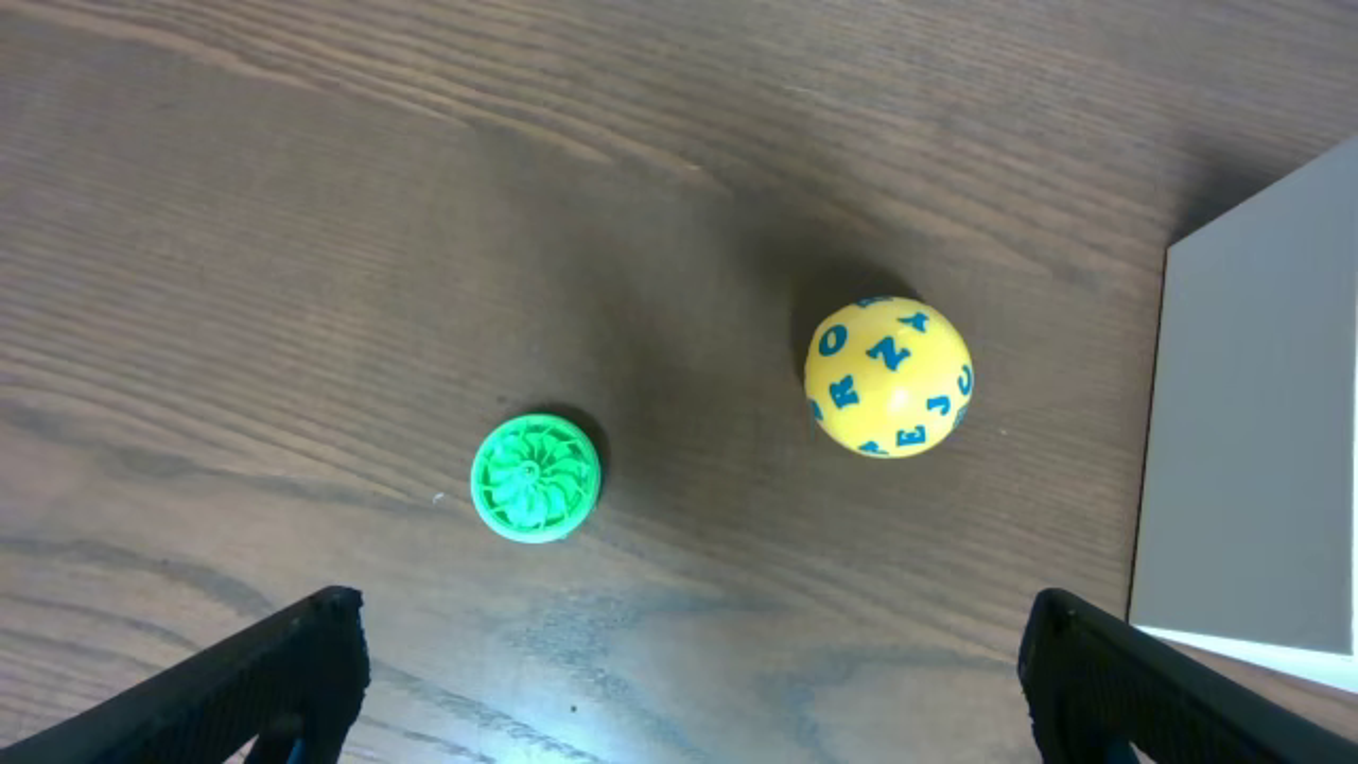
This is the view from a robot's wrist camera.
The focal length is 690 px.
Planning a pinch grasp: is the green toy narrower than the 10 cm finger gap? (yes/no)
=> yes
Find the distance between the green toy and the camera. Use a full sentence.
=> From where the picture was taken, the green toy is about 27.6 cm away.
